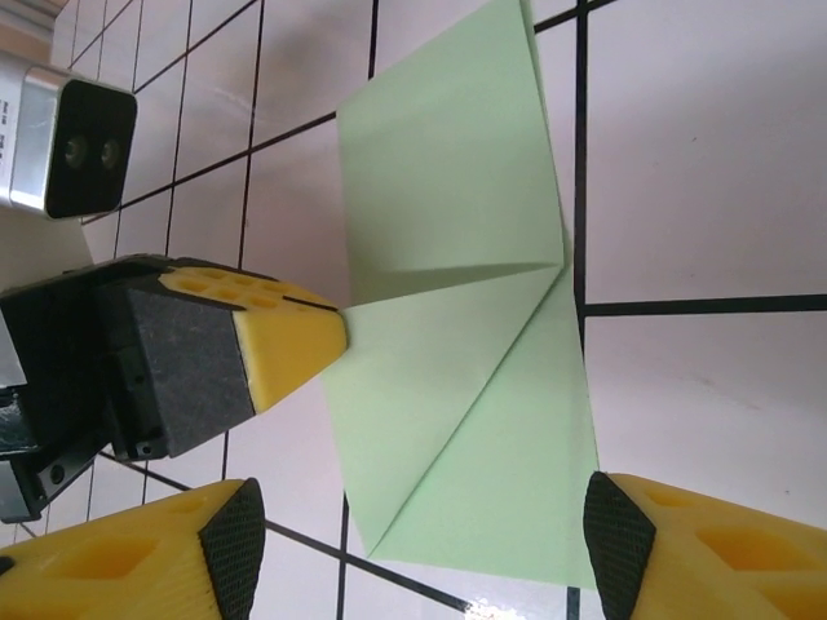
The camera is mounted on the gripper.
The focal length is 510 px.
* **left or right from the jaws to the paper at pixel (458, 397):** right
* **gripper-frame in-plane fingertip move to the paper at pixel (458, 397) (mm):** 14 right and 36 down
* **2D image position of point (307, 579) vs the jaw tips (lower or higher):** lower
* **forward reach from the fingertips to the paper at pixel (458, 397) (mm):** 83
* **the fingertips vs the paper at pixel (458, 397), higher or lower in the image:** lower
